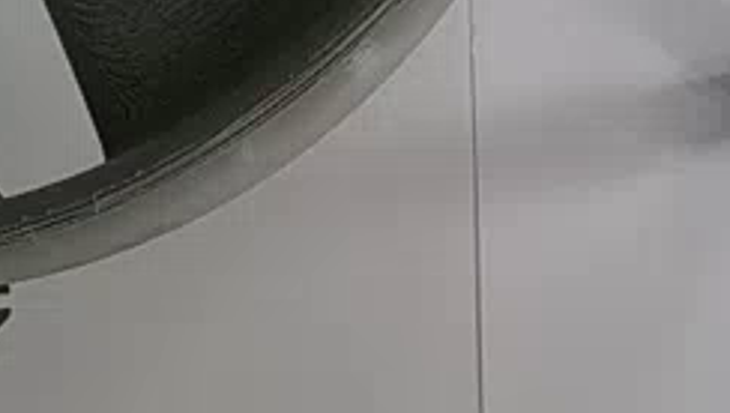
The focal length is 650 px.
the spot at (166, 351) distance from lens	15.1 inches
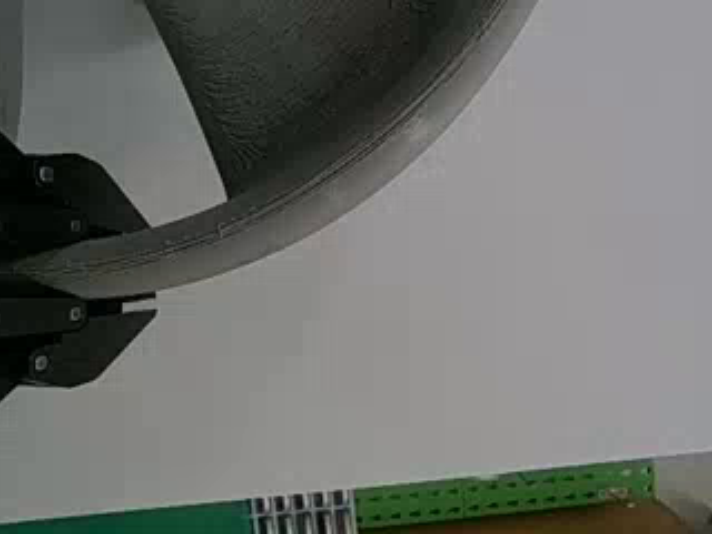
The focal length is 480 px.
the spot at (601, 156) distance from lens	10.7 inches
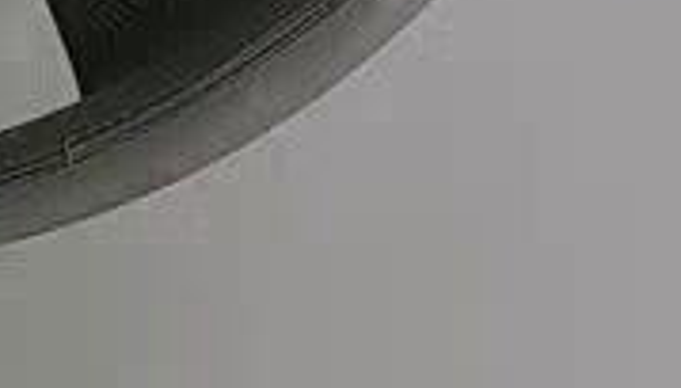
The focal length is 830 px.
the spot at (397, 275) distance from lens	13.8 inches
